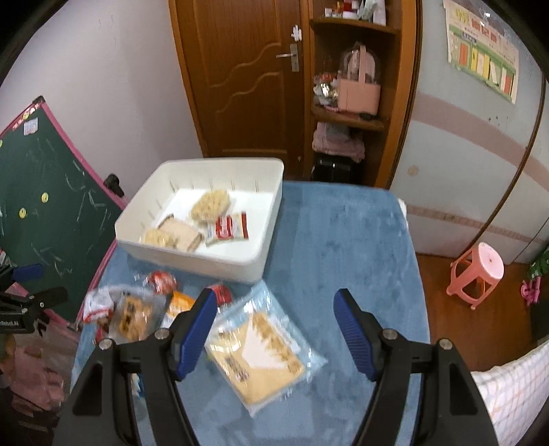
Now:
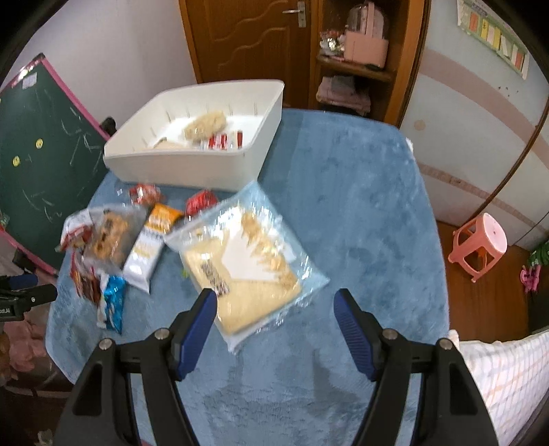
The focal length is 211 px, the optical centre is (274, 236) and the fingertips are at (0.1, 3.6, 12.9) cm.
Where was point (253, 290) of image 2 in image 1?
[268, 375]
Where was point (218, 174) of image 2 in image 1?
[230, 270]
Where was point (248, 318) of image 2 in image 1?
[264, 393]
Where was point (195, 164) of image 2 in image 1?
[208, 264]
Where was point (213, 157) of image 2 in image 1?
[226, 263]
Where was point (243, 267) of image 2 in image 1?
[259, 359]
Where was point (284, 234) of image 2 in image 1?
[290, 330]
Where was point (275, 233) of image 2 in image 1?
[283, 331]
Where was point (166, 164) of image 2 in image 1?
[180, 259]
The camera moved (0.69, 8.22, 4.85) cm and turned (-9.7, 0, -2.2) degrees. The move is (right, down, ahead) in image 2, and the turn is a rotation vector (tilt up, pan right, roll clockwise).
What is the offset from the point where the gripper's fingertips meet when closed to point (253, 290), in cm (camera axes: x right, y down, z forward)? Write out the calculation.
Same point in image 1: (268, 375)
Lens distortion: too large to triangulate
Depth by eye ≈ 20.3 cm
Right of the camera ≈ -2.1 cm
Down from the camera ≈ 5.4 cm
Offset = (right, down, depth) − fingertips = (-2.1, 5.4, 20.3) − (0.1, 3.6, 12.9) = (-2.2, 1.8, 7.4) cm
Between the fingers? no
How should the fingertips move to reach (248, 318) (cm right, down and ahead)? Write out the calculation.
Same point in image 1: (264, 393)
Lens distortion: too large to triangulate
Depth by eye ≈ 19.7 cm
Right of the camera ≈ -2.6 cm
Down from the camera ≈ 8.2 cm
Offset = (right, down, depth) − fingertips = (-2.6, 8.2, 19.7) − (0.1, 3.6, 12.9) = (-2.7, 4.6, 6.8) cm
Between the fingers? no
